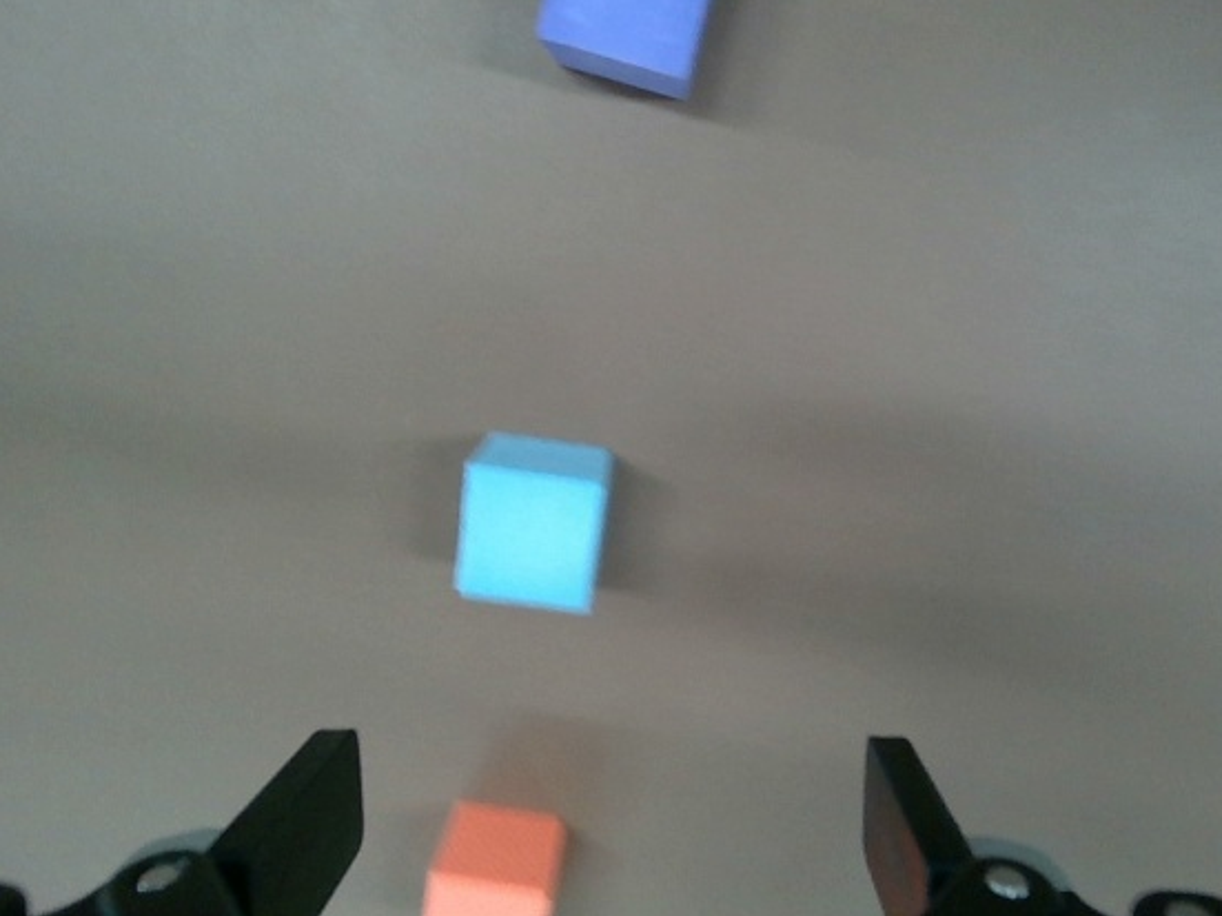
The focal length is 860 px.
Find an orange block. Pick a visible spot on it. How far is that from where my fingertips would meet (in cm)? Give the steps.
Where the fingertips would meet: pixel (621, 755), depth ≈ 16.4 cm
Orange block: pixel (491, 881), depth ≈ 43.5 cm
Forward = object depth − fingertip depth = 43.5 − 16.4 = 27.1 cm
Right of the fingertips ≈ -8.4 cm
Down from the fingertips ≈ 16.4 cm
Distance = √(forward² + right² + down²) = √(27.1² + (-8.4)² + 16.4²) = 32.8 cm
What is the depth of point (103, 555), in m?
0.45
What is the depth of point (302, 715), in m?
0.47
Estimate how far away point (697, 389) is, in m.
0.43
